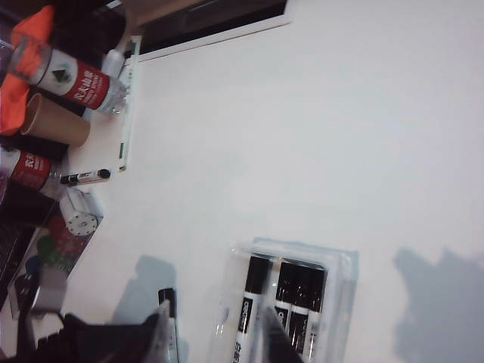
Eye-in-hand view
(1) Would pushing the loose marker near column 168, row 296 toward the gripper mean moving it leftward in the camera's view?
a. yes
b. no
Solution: b
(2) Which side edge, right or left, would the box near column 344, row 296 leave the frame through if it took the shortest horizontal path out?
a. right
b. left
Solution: a
